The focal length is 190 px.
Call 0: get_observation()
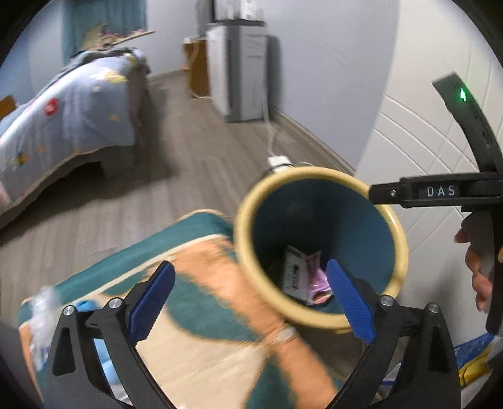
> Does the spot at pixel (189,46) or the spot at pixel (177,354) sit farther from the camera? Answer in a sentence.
Between the spot at pixel (189,46) and the spot at pixel (177,354), the greater distance from the camera belongs to the spot at pixel (189,46).
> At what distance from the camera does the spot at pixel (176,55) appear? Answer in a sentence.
The spot at pixel (176,55) has a depth from the camera of 2121 millimeters.
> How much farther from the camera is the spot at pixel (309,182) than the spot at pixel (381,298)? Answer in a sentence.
From the viewpoint, the spot at pixel (309,182) is farther than the spot at pixel (381,298) by approximately 261 millimeters.
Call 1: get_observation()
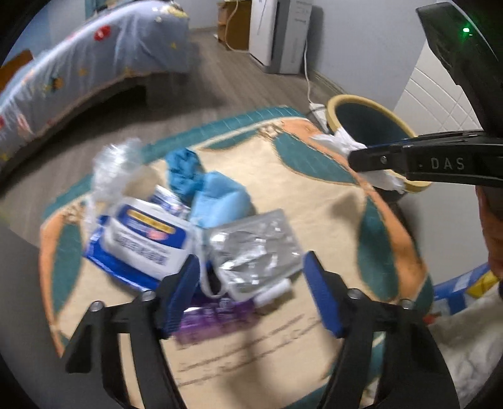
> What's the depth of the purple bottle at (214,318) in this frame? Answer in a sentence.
Along the camera's viewing axis, the purple bottle at (214,318) is 140 millimeters out.
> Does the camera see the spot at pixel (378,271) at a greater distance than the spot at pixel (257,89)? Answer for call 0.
No.
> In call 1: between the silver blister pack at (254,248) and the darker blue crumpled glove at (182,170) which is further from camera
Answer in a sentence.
Given the silver blister pack at (254,248) and the darker blue crumpled glove at (182,170), the farther one from the lens is the darker blue crumpled glove.
